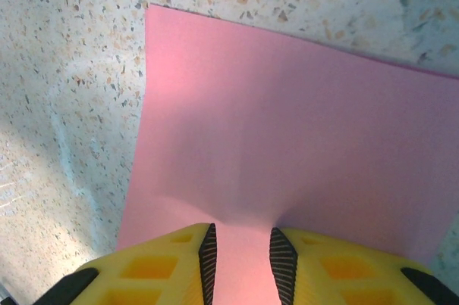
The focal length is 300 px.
The sideways and vertical offset from the gripper's axis to the pink paper near <268, 128> is 0.2 inches right and 1.4 inches up.
